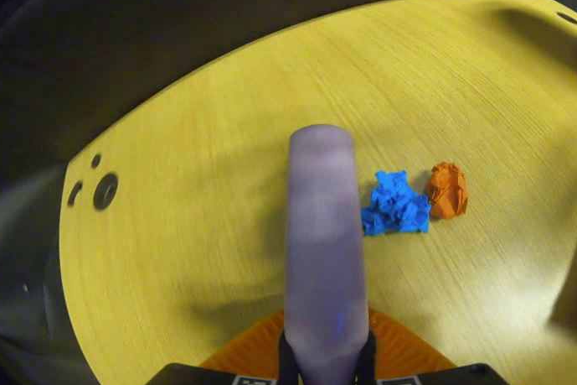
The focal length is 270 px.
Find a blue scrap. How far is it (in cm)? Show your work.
Pixel: (396, 211)
Endpoints: (370, 203), (428, 200)
Span in pixels = √((428 - 370)² + (203 - 200)²) = 58 px
Actual span ≈ 3.7 cm
Distance = focal length × actual span / span in pixels = 270 × 3.7 / 58 = 17.2 cm
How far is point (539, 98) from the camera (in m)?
0.183
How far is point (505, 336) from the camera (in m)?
0.119
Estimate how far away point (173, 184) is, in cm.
21.7
